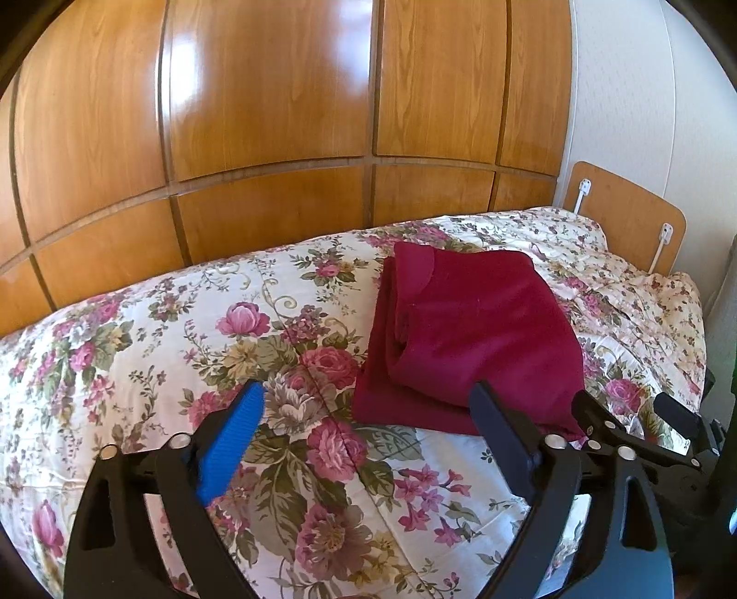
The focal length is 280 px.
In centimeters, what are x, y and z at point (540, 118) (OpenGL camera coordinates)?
(52.4, 58.3, -62.2)

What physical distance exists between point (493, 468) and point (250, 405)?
0.614ft

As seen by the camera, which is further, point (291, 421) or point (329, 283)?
point (329, 283)

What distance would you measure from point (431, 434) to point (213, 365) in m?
0.212

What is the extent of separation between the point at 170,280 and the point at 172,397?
243 millimetres

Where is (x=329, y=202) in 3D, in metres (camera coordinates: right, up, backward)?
(-0.080, 0.204, -0.530)

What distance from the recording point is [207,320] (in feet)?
0.977

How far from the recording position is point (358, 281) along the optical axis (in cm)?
38.5

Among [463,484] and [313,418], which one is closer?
[463,484]

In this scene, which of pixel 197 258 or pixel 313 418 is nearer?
pixel 313 418

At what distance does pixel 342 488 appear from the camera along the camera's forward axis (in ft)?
0.552

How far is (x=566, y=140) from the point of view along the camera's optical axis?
2.325 ft

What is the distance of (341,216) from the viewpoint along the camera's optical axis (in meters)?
0.560

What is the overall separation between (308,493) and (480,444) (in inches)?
5.40

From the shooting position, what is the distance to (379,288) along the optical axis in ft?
1.189

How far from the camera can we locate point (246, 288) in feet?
1.156

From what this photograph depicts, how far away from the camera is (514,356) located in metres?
0.187
